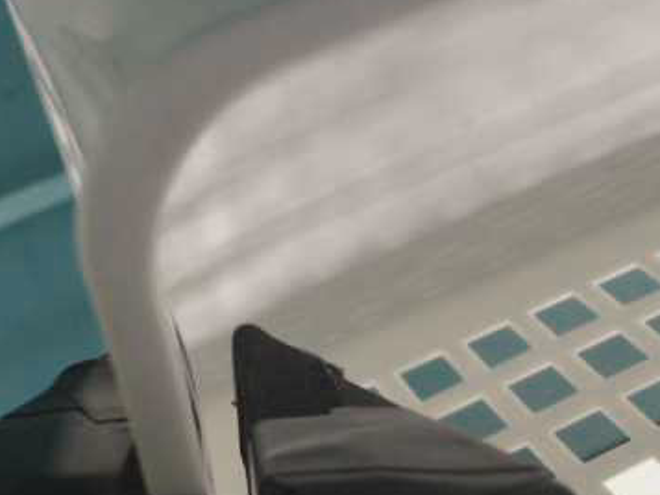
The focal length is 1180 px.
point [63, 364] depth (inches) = 22.8
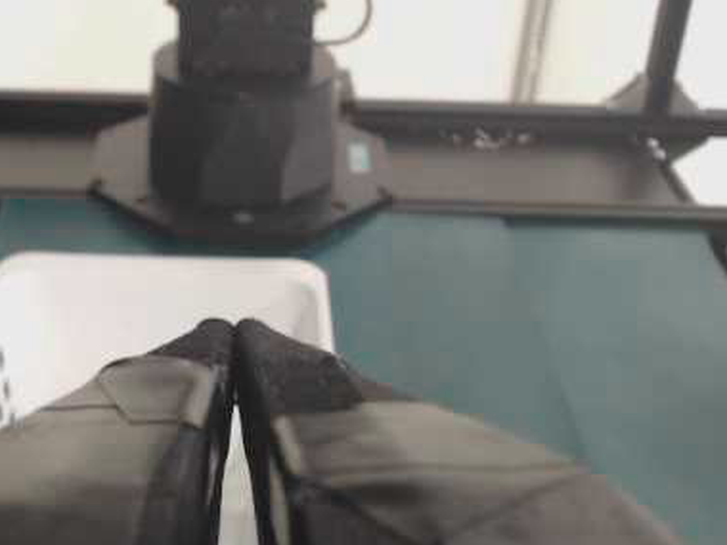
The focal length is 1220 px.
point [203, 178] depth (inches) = 29.7
